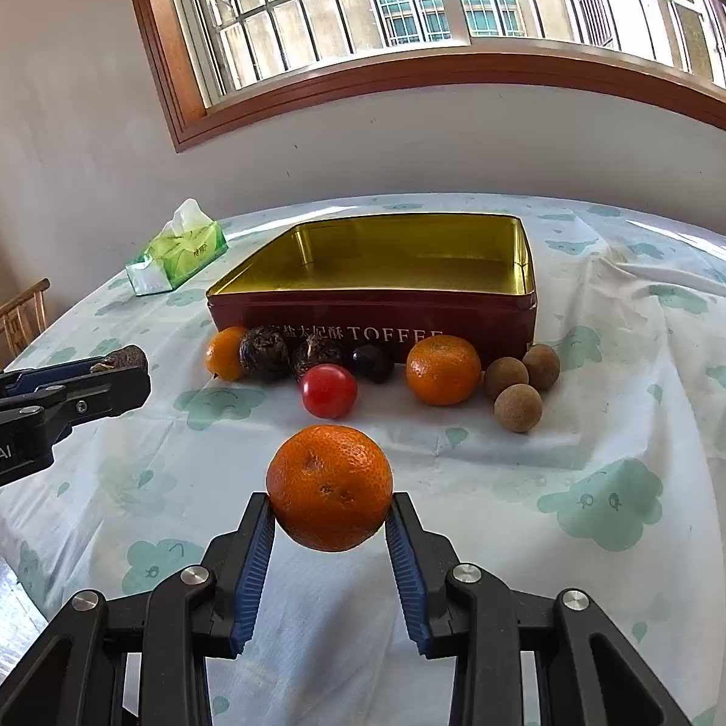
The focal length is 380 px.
Report the point-to-point distance between the small orange at x=329, y=478 and the green tissue pack at x=190, y=241. [centimeters] Use a full sentence.
The real-world distance between the small orange at x=329, y=478 and the green tissue pack at x=190, y=241 is approximately 48.6 cm.
Please check if the small orange at x=329, y=478's width goes beyond 8 cm. Reply YES or NO.
NO
Say which is nearer to the lens: the red tomato at x=329, y=390 or the green tissue pack at x=190, y=241. Use a full sentence.
Out of the red tomato at x=329, y=390 and the green tissue pack at x=190, y=241, closest to the camera is the red tomato.
